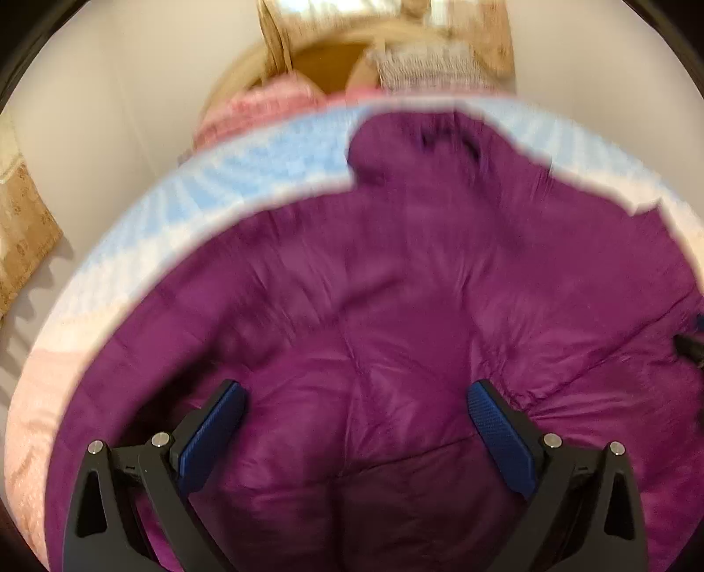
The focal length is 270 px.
Q: Is distance camera to the surface at (148, 170) smaller than 110 centimeters? (Y/N)
A: N
Q: Estimate how far from the lens the surface at (232, 210) is. Answer in cm. Leave out the unit.
A: 29.5
Q: From where the camera is, is the surface at (494, 471) the more distant one compared to the surface at (461, 217)? (Y/N)
A: N
